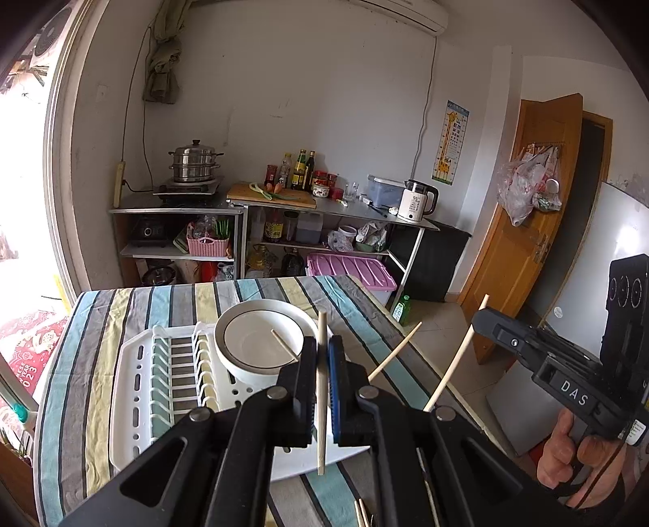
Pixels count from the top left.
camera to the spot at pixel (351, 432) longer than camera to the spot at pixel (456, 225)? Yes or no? no
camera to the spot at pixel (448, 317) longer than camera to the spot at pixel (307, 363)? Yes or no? yes
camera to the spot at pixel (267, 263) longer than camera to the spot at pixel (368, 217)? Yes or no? yes
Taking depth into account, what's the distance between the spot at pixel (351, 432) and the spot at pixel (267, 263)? ~1.54 m
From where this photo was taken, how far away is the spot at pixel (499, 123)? The camera is 1.30 m from the spot at pixel (499, 123).
